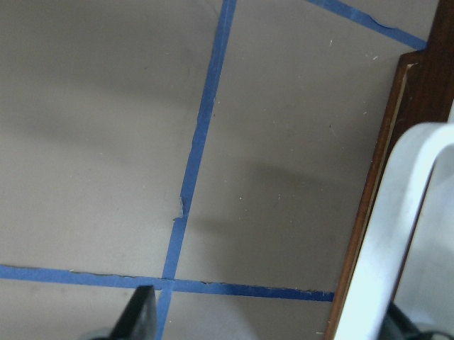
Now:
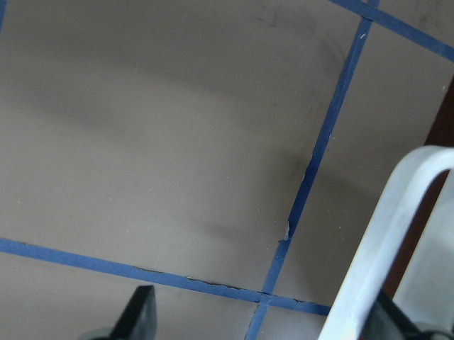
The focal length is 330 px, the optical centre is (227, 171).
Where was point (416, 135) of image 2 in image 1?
[309, 94]
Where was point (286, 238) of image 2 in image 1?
[181, 215]
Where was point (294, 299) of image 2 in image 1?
[200, 282]
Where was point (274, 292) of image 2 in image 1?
[176, 277]
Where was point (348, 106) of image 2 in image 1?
[230, 67]
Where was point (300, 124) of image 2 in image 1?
[178, 88]
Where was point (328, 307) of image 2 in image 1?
[240, 285]
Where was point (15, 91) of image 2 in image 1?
out of view
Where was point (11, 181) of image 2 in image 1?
out of view
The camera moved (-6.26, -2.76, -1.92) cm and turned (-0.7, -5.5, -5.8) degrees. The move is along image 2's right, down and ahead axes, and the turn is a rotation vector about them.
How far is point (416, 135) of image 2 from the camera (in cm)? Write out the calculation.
Same point in image 1: (309, 94)
Lens distortion: small
Corrected for the turn = (309, 94) rotated by (0.7, 5.5, 5.8) degrees = (352, 98)
Parallax in x = 352 − 416 = -64 px
Pixels from centre = 352 − 227 = 125 px
Depth = (focal length × move right − pixels from centre × move ahead) / parallax = (330 × (-6.26) − 125 × (-1.92)) / (-64) = (-2065.8 − (-240)) / (-64) = -1825.8 / (-64) = 28.5 cm
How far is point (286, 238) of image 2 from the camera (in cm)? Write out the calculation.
Same point in image 1: (181, 215)
Lens distortion: small
Corrected for the turn = (181, 215) rotated by (0.7, 5.5, 5.8) degrees = (209, 207)
Parallax in x = 209 − 286 = -77 px
Pixels from centre = 209 − 227 = -18 px
Depth = (focal length × move right − pixels from centre × move ahead) / parallax = (330 × (-6.26) − (-18) × (-1.92)) / (-77) = (-2065.8 − 34.56) / (-77) = -2100.36 / (-77) = 27.3 cm
